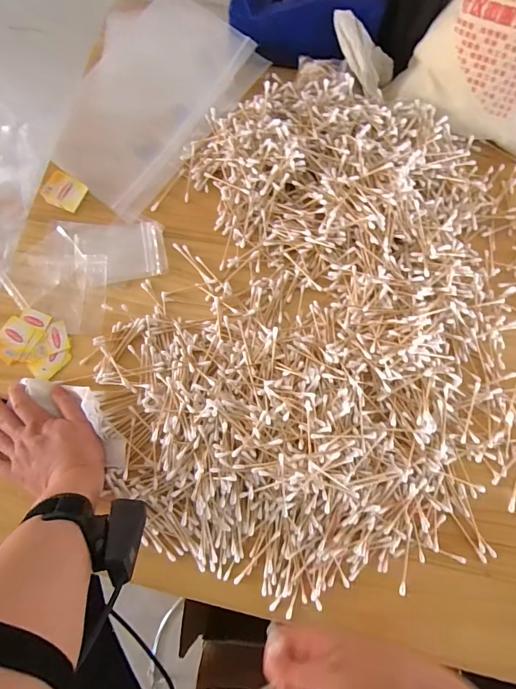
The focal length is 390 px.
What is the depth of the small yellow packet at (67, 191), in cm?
53.4
